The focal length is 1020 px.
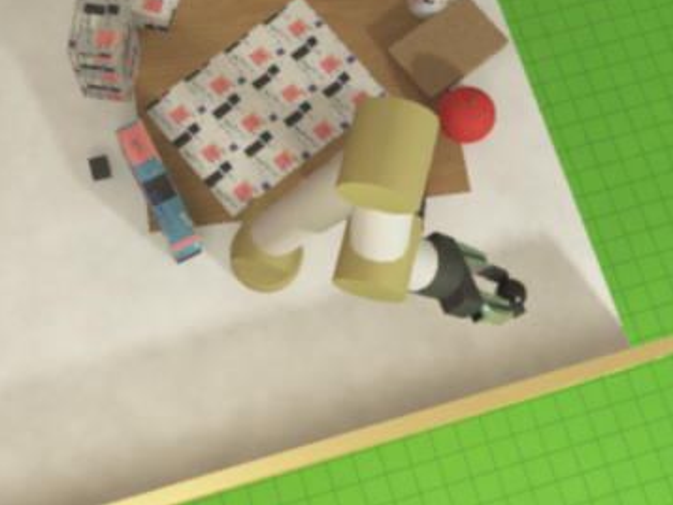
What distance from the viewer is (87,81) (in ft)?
4.626

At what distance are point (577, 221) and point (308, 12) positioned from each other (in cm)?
50.6

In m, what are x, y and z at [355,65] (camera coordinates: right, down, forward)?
(0.029, -0.281, 1.523)

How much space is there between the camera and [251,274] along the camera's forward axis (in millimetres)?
1403

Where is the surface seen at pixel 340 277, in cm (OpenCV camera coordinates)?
(0.4, 2.5, 103.4)

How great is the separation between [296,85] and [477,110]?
0.269 metres

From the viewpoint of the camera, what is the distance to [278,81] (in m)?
1.506

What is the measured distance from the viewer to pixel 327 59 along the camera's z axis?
1521 millimetres

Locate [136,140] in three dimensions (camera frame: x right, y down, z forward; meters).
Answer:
(-0.271, -0.152, 1.374)

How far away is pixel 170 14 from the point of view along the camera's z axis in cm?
148.7

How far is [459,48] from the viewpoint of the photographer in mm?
1517

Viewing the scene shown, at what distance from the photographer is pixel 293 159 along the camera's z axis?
1481 mm

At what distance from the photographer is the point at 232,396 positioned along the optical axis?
4.589 ft

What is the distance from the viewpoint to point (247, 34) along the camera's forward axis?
151.8 cm
